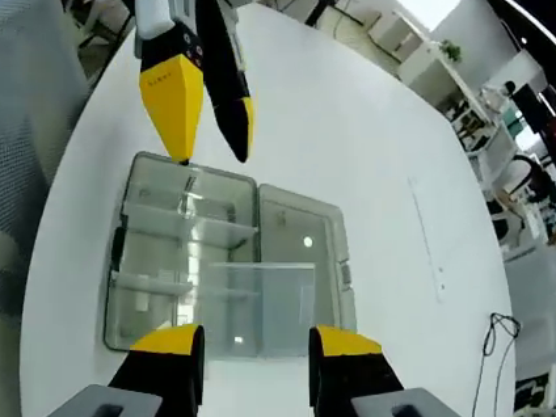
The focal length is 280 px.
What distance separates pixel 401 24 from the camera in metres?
3.361

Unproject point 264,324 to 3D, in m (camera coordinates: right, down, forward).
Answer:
(-0.010, 0.094, 0.212)

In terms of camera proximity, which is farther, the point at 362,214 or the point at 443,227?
the point at 443,227

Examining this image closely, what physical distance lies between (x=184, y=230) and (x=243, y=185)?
0.069 metres

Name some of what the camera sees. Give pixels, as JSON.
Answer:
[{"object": "clear divider", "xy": [262, 306]}]

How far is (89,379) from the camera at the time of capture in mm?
150

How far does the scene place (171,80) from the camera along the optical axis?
106 mm

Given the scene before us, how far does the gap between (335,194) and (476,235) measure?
56.7 cm

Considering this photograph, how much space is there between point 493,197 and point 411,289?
69.95 inches

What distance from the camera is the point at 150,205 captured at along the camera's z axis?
24.2 centimetres

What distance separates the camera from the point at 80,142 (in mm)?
228

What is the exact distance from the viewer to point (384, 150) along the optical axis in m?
0.525

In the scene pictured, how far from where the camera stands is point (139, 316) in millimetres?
195

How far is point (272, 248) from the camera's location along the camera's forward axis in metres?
0.259

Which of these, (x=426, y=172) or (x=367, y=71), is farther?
(x=367, y=71)

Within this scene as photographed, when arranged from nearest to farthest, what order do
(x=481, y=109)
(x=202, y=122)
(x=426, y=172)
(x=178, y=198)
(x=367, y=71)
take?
(x=178, y=198), (x=202, y=122), (x=426, y=172), (x=367, y=71), (x=481, y=109)

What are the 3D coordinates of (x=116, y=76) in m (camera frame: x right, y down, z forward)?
(-0.205, -0.170, 0.283)

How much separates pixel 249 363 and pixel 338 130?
0.390 meters
